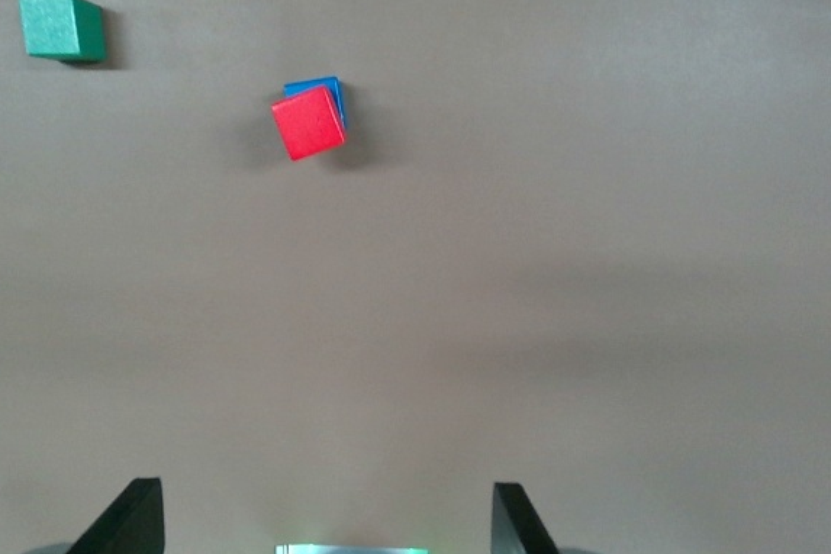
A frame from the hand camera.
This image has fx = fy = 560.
Determine the distance from the red block near column 308, row 123 to the blue block near column 298, row 89. Report lengths in cm.
Answer:
around 6.3 centimeters
What width must the gripper clear to close on the red block near column 308, row 123, in cm?
Answer:
around 5.0 centimeters
Depth of the blue block near column 298, row 89 from the viewer, in cm?
Answer:
around 50.9 centimeters
